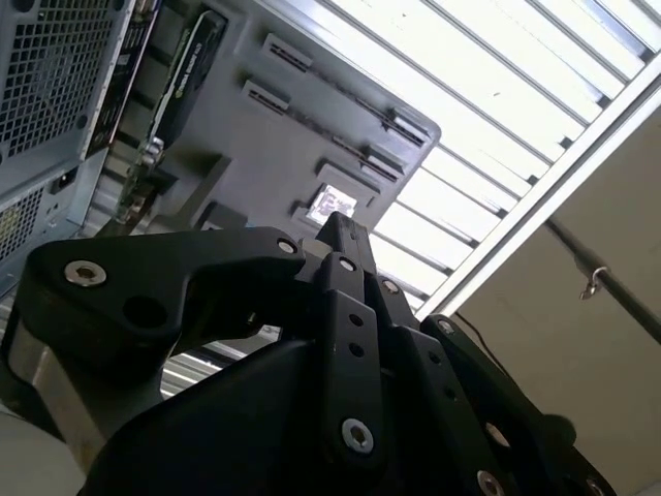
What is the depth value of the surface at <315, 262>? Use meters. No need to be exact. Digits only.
0.12
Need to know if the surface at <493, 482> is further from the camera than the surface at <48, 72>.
no
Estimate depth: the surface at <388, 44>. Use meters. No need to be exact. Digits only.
0.31
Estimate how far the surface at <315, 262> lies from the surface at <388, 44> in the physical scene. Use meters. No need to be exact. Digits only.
0.25
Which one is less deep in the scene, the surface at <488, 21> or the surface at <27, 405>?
surface at <27, 405>
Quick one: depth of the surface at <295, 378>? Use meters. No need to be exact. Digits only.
0.08
